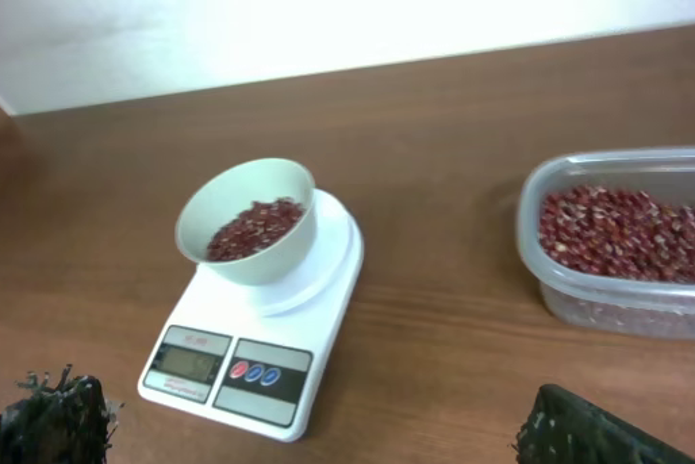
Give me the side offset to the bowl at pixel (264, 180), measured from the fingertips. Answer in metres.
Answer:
Left 0.055 m
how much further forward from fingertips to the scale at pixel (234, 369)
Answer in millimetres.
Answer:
195 mm
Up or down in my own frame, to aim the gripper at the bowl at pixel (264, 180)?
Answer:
Down
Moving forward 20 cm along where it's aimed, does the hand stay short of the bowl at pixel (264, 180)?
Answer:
Yes
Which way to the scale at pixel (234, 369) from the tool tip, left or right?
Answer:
Left
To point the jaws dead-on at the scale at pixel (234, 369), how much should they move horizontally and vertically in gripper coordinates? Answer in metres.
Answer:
Left 0.069 m, down 0.158 m
